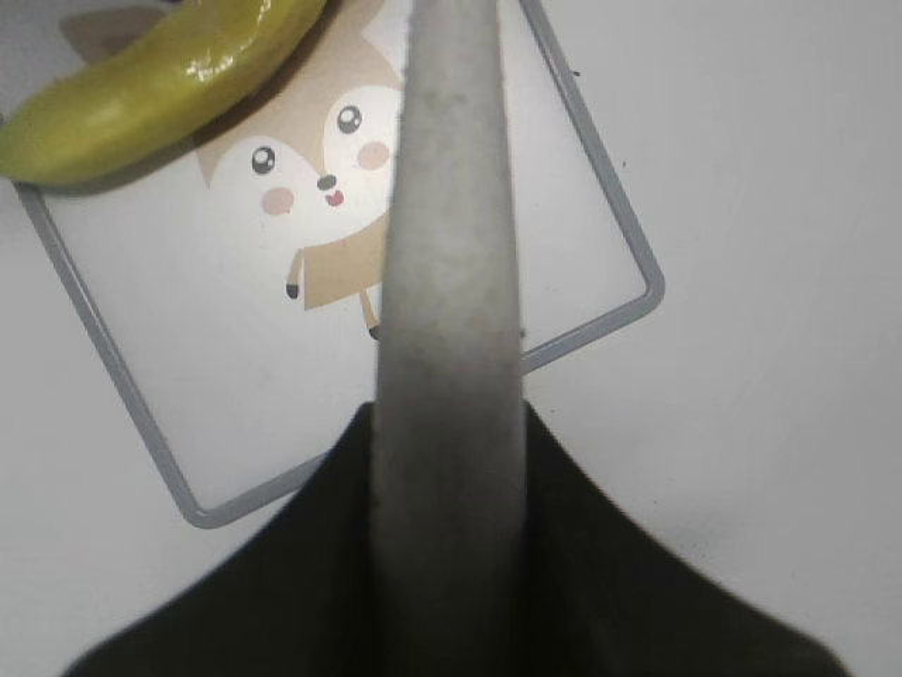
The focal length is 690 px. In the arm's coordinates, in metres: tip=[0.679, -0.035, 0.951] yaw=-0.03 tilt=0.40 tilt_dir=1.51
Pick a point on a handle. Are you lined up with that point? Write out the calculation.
Handle: at (447, 212)
Where the gripper would land: (447, 457)
Gap right in the image ≈ -0.001 m
Gap up in the image ≈ 0.038 m
Image right, in the arm's axes = (cos(yaw), sin(yaw)) = (cos(-0.03), sin(-0.03)) = (1.000, -0.030)
Image up, in the arm's axes = (-sin(yaw), cos(yaw)) = (0.030, 1.000)
Move = gap right × image right + gap up × image up = -0.001 × (1.000, -0.030) + 0.038 × (0.030, 1.000) = (0.000, 0.038) m
Goal = tip + move = (0.679, -0.035) + (0.000, 0.038) = (0.679, 0.003) m
Distance to move = √(0.000² + 0.038²) = 0.038 m
Lined up (within 0.02 m)? 0.038 ≥ 0.02, so no
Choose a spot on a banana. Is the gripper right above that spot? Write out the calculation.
Banana: at (157, 79)
Where the gripper would land: (447, 457)
Gap right in the image ≈ -0.099 m
Gap up in the image ≈ 0.105 m
Image right, in the arm's axes = (cos(yaw), sin(yaw)) = (cos(-0.03), sin(-0.03)) = (1.000, -0.030)
Image up, in the arm's axes = (-sin(yaw), cos(yaw)) = (0.030, 1.000)
Move = gap right × image right + gap up × image up = -0.099 × (1.000, -0.030) + 0.105 × (0.030, 1.000) = (-0.096, 0.108) m
Goal = tip + move = (0.679, -0.035) + (-0.096, 0.108) = (0.583, 0.073) m
Distance to move = √((-0.096)² + 0.108²) = 0.144 m
Lined up (within 0.02 m)? 0.144 ≥ 0.02, so no
